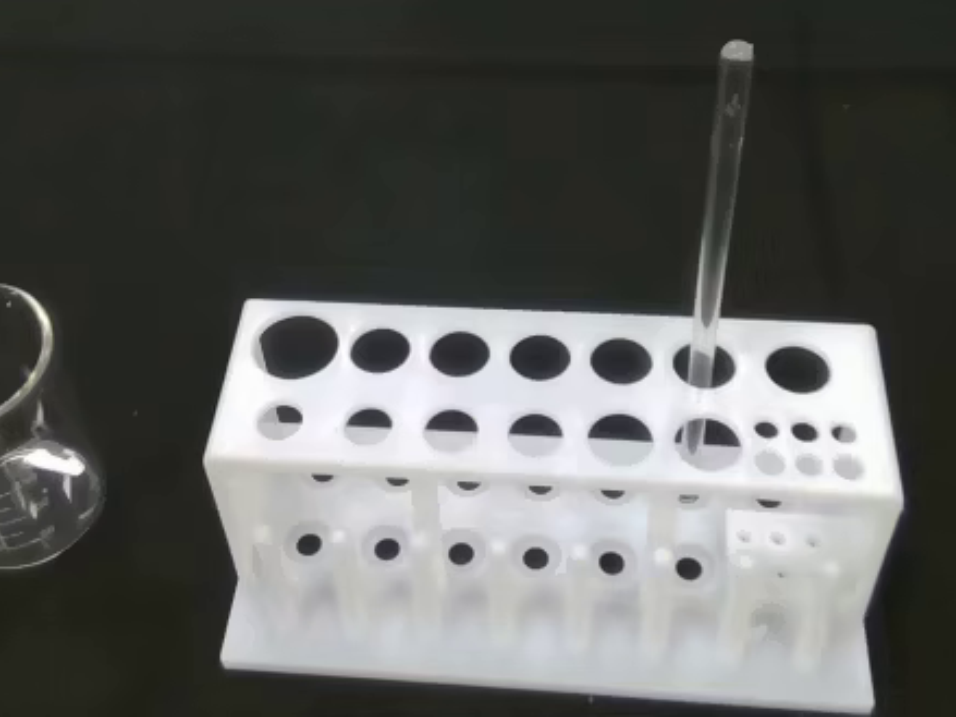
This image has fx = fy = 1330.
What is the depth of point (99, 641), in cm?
49.8
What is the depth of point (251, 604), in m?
0.496
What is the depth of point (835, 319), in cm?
58.7
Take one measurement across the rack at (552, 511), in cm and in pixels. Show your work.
Actual size ≈ 22.6 cm
Edge pixels: (208, 478), (895, 521)
Apparent size = √((895 - 208)² + (521 - 478)²) = 688 px
